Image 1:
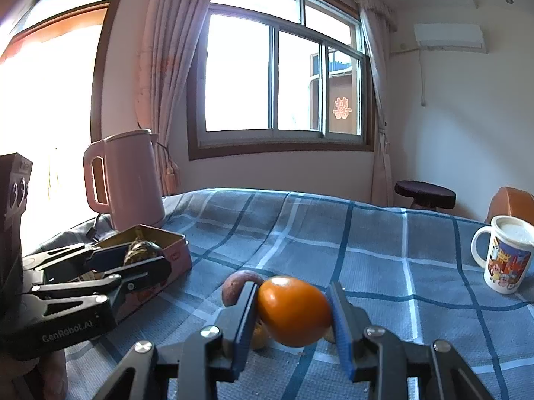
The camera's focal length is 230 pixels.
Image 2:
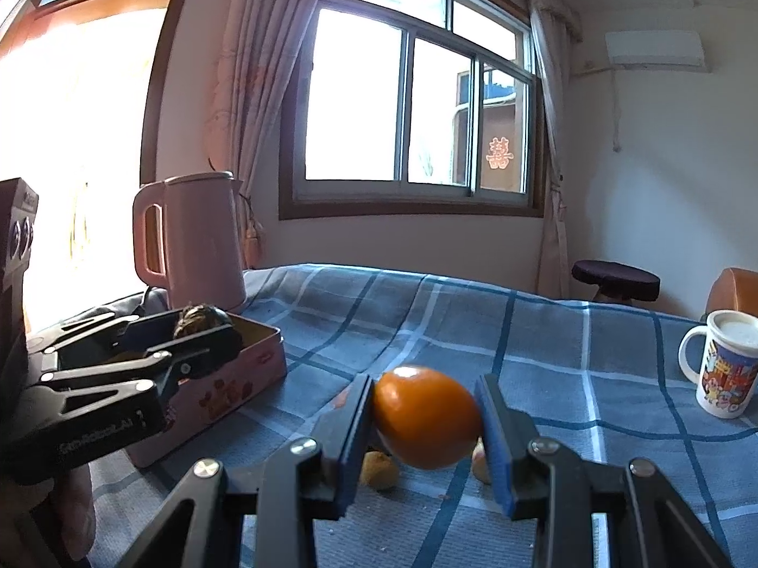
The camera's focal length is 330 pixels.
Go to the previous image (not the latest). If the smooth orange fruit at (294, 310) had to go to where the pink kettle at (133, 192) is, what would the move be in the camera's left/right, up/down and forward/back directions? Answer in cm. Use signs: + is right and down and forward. [-33.7, -11.8, 30.1]
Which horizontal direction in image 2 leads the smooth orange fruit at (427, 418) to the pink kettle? left
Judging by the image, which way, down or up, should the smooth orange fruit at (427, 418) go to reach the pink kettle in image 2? up
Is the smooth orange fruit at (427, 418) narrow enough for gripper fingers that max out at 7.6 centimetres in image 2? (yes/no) Yes
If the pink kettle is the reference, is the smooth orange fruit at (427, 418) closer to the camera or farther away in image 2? closer
